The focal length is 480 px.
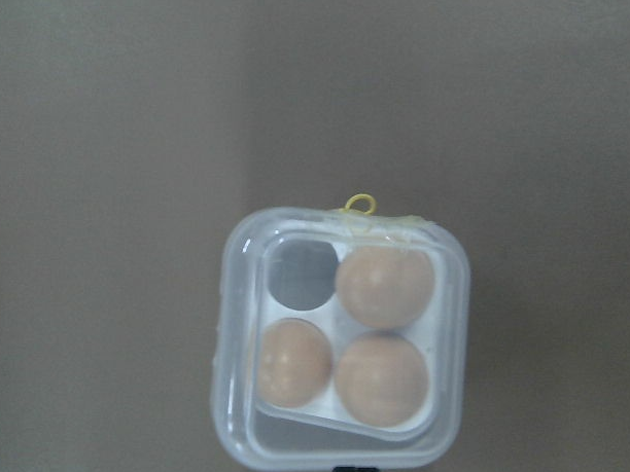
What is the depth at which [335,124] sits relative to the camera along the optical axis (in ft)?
0.905

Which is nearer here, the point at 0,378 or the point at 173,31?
the point at 173,31

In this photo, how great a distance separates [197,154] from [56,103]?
0.127 metres

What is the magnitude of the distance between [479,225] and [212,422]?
0.195 metres

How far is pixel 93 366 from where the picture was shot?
12.64 inches

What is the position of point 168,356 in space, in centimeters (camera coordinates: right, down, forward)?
(-9.3, 7.7, 30.3)

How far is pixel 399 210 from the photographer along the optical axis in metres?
0.261

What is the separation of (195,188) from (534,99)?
20.2 centimetres

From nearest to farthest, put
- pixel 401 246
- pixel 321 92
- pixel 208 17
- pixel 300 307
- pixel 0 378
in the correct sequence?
pixel 401 246
pixel 300 307
pixel 321 92
pixel 208 17
pixel 0 378

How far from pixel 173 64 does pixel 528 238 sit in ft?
0.794

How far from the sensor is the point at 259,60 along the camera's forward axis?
0.961ft

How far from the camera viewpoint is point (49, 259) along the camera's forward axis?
33.8 cm

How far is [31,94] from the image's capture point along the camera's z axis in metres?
0.351

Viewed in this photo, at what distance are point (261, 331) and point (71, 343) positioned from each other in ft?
0.539

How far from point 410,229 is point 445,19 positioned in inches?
4.85

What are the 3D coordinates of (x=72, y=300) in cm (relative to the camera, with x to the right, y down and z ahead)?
(-16.8, 4.5, 33.0)

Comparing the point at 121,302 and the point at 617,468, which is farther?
the point at 121,302

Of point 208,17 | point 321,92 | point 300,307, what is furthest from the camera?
point 208,17

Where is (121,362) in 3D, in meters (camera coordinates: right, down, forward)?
(-0.127, 0.084, 0.314)

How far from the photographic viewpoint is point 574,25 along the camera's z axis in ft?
0.780

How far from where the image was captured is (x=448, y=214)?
0.253 m

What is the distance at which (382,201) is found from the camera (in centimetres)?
26.5
